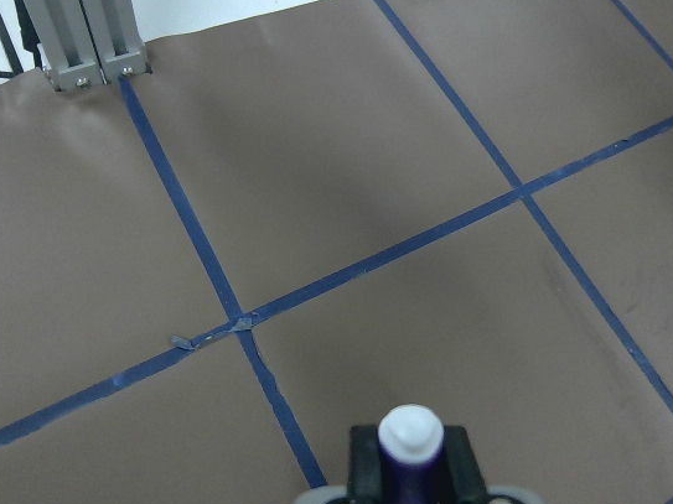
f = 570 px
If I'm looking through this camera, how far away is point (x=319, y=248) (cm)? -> 40.5 cm
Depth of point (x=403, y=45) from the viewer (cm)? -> 49.9 cm
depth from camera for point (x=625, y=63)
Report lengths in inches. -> 21.0 in
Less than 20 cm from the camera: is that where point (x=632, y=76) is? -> no
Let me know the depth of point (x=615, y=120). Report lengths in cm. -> 49.9 cm
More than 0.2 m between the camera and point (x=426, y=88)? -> yes
